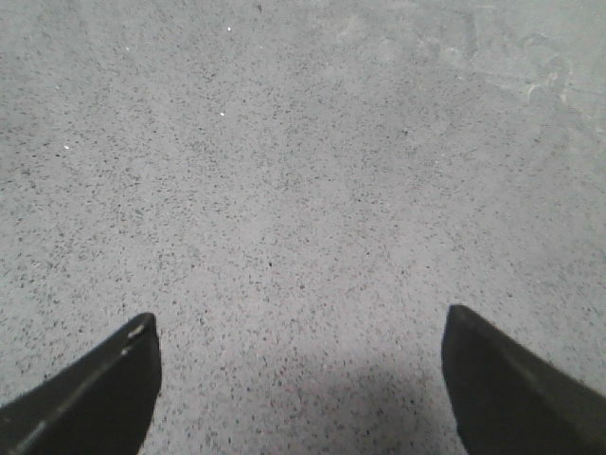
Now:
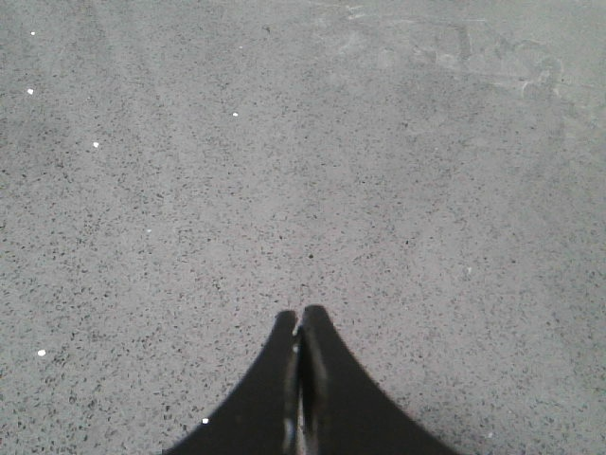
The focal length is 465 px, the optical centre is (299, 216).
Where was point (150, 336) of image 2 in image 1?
hidden
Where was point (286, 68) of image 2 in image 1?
[279, 58]
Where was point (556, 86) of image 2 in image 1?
[563, 92]
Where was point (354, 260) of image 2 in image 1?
[347, 291]
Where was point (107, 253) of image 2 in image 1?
[81, 281]
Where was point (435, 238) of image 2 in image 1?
[431, 268]
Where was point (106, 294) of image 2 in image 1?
[81, 329]
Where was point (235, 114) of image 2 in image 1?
[222, 113]
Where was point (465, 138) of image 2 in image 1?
[467, 151]
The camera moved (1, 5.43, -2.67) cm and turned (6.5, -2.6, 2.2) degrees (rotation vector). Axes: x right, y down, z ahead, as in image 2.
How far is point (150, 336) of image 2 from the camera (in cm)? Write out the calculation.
Same point in image 1: hidden, so can't triangulate
Depth by eye ≈ 28.8 cm
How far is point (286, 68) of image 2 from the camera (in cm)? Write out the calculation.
Same point in image 1: (279, 58)
Lens distortion: small
Without the rotation = (279, 58) rotated by (-6.5, 2.6, -2.2) degrees = (296, 115)
Parallax in y = 115 - 68 = 47 px
Pixels from centre = 115 - 216 = -101 px
Depth = (focal length * move down - pixels from centre * move ahead) / parallax = (465 * 5.43 - (-101) * (-2.67)) / 47 = (2524.95 - 269.67) / 47 = 2255.28 / 47 = 48.0 cm
